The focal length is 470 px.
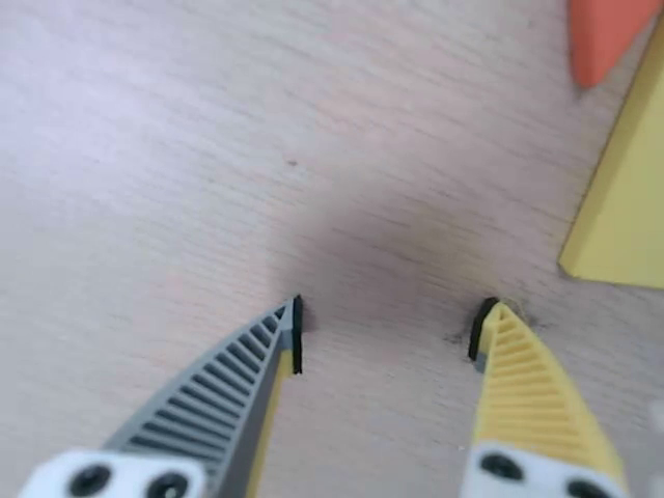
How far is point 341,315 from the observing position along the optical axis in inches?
4.48

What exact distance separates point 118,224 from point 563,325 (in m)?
0.11

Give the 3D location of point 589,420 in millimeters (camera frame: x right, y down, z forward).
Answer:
(47, 31, 83)

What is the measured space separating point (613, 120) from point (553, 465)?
0.06 metres

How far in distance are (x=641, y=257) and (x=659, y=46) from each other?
42 millimetres

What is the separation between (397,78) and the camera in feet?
0.28

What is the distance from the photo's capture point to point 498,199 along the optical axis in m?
0.10

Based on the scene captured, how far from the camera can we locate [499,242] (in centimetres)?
10.4

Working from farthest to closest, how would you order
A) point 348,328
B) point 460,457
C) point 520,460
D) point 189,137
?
1. point 460,457
2. point 348,328
3. point 189,137
4. point 520,460

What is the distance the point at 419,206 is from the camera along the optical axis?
99mm

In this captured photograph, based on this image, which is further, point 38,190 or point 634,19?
point 38,190

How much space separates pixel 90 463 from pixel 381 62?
8.0 cm

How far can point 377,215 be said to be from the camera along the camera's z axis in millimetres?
100

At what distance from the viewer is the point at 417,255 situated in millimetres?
105

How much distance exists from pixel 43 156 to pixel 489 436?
9.8 cm

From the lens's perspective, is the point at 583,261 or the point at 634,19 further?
the point at 583,261

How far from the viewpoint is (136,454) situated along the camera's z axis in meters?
0.07

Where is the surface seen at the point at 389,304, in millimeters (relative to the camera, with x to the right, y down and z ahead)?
(16, 15, 112)

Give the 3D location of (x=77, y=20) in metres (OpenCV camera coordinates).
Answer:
(-0.042, -0.038, 0.081)

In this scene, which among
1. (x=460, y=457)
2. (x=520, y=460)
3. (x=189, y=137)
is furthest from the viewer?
(x=460, y=457)

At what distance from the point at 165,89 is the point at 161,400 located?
0.06 m

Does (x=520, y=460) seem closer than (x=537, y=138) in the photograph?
Yes

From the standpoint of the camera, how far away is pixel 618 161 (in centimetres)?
9.0
